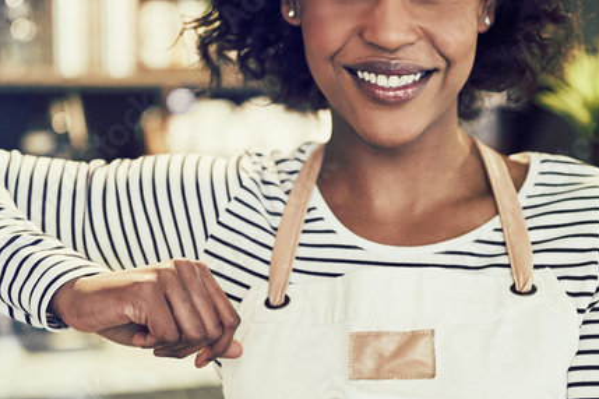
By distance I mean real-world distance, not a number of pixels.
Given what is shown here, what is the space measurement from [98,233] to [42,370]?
50 cm

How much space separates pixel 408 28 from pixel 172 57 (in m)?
2.17

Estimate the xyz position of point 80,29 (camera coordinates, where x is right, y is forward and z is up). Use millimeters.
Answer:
(-602, 3136, 467)

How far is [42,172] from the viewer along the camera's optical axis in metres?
1.24

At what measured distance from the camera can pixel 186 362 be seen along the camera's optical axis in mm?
1597

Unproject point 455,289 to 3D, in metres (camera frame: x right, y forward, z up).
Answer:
(0.15, 1.08, -0.09)

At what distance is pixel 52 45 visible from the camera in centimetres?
317

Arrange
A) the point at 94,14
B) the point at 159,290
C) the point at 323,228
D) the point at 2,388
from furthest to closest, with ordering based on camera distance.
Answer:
the point at 94,14
the point at 2,388
the point at 323,228
the point at 159,290

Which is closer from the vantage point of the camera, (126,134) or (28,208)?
(28,208)

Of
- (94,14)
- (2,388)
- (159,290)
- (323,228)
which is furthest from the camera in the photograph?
(94,14)

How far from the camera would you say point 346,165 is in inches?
46.9

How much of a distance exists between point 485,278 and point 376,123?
187mm

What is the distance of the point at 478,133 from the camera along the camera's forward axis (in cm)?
340

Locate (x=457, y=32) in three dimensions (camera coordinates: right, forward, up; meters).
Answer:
(0.15, 1.07, 0.16)

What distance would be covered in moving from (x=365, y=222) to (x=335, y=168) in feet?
0.27

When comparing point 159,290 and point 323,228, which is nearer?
point 159,290

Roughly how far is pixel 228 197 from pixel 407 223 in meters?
0.20

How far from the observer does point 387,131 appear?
1.08 metres

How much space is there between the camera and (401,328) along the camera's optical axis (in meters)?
1.06

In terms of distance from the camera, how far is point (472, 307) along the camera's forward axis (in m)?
1.07

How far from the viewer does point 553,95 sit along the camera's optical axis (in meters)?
1.70

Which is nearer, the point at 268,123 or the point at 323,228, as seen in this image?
the point at 323,228

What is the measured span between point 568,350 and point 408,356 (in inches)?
6.0
